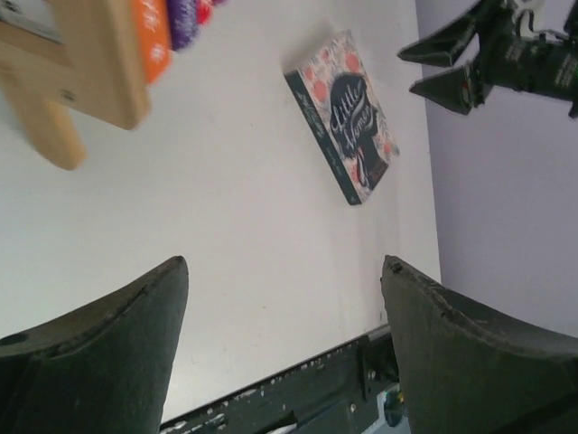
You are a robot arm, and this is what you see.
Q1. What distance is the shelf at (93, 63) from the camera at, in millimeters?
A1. 163 mm from the camera.

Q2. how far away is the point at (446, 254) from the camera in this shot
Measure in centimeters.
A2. Roughly 84.8 cm.

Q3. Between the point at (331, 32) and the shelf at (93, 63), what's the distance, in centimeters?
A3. Looks like 45.6 cm.

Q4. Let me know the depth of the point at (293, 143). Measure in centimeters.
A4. It's roughly 46.1 cm from the lens.

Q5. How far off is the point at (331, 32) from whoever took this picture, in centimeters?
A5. About 54.8 cm from the camera.

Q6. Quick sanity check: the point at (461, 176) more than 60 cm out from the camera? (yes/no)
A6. Yes

